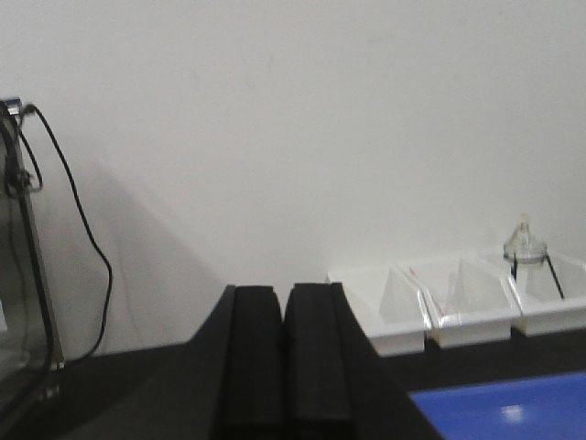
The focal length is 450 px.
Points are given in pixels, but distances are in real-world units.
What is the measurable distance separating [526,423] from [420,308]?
256mm

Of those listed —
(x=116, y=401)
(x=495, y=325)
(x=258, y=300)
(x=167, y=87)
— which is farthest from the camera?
(x=167, y=87)

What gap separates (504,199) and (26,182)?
98.0 cm

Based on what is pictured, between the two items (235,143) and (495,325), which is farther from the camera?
(235,143)

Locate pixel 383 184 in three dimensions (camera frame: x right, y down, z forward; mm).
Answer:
(218, -35, 1009)

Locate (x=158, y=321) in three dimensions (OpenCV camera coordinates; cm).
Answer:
(-28.8, 27.5, 103.3)

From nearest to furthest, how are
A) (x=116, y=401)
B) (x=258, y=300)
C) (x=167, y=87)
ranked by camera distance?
(x=258, y=300) → (x=116, y=401) → (x=167, y=87)

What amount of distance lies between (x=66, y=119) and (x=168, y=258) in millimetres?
373

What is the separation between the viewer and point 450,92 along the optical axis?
991mm

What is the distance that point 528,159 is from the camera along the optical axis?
1011 millimetres

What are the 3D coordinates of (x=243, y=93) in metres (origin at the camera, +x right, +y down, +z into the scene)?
(-0.092, -0.232, 0.983)

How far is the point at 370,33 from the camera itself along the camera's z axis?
0.976 meters

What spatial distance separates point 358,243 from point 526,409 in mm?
469

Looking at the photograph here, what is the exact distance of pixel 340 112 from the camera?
38.98 inches

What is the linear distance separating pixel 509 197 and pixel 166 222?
768 mm

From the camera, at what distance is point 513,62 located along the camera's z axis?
989mm

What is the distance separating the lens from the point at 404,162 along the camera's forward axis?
1004 mm

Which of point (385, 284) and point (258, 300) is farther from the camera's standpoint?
point (385, 284)

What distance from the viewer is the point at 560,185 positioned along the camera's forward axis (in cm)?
101.9

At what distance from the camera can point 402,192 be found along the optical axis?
1012 mm

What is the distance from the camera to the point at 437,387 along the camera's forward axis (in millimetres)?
717

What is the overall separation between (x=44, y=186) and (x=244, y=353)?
3.427 feet
